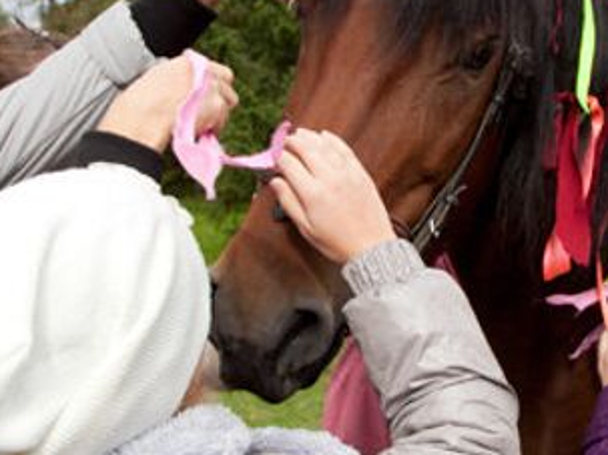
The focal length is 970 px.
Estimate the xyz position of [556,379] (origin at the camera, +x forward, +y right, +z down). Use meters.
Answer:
(2.40, 0.64, 0.39)

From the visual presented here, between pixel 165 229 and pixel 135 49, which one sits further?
pixel 135 49

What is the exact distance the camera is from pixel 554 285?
229cm

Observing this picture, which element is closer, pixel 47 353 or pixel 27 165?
pixel 47 353

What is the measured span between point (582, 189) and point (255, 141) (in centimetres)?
881

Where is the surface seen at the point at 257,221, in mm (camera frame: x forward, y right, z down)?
(1958, -89, -12)

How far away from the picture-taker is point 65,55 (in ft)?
7.56

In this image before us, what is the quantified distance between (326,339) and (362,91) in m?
0.54

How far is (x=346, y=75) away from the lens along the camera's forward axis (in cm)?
206

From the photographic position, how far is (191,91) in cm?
175

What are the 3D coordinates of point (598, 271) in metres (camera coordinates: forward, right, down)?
(2.13, 0.67, 0.10)

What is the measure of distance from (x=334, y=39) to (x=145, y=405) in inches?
45.9

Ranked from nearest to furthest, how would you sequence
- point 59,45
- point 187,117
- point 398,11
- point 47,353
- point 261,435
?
1. point 47,353
2. point 261,435
3. point 187,117
4. point 398,11
5. point 59,45

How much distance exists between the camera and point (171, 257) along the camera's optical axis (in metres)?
1.18

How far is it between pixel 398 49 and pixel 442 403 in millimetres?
921

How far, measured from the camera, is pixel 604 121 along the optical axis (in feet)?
7.28

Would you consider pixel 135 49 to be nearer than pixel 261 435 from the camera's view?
No

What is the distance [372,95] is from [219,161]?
391 mm

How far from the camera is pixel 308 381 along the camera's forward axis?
1875 millimetres

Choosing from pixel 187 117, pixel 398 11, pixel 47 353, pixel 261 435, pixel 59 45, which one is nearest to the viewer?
pixel 47 353

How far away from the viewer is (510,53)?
2.09m

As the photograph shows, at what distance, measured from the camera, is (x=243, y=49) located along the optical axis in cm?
1197

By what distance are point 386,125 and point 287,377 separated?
56cm
